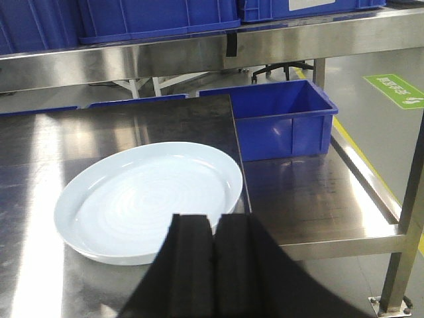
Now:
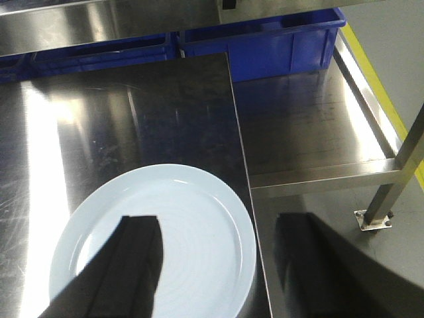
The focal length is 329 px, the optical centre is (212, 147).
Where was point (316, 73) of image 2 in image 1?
[316, 156]
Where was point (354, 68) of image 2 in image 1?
[352, 152]
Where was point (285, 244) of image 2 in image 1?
on the gripper
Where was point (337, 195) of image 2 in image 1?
[350, 284]
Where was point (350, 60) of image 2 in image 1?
[347, 146]
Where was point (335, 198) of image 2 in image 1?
[348, 286]
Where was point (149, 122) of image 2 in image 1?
[160, 130]
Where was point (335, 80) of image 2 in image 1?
[335, 162]
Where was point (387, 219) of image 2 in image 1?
[404, 306]
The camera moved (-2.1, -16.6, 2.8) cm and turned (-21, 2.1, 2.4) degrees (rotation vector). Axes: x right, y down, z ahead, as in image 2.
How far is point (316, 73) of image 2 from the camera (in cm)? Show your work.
Match in image 1: (316, 156)
Lens distortion: small
Corrected for the turn = (316, 156) rotated by (21, -2.1, -2.4) degrees = (306, 27)
Parallax in y = 27 - 73 = -46 px
Pixels from centre = 27 - 147 = -120 px
Depth = (focal length * move down - pixels from centre * move ahead) / parallax = (329 * (-16.6) - (-120) * 2.8) / (-46) = (-5461.4 - (-336)) / (-46) = -5125.4 / (-46) = 111.4 cm
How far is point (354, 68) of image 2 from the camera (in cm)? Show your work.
Match in image 1: (352, 152)
Lens distortion: small
Corrected for the turn = (352, 152) rotated by (21, -2.1, -2.4) degrees = (344, 21)
Parallax in y = 21 - 68 = -47 px
Pixels from centre = 21 - 147 = -126 px
Depth = (focal length * move down - pixels from centre * move ahead) / parallax = (329 * (-16.6) - (-126) * 2.8) / (-47) = (-5461.4 - (-352.8)) / (-47) = -5108.6 / (-47) = 108.7 cm
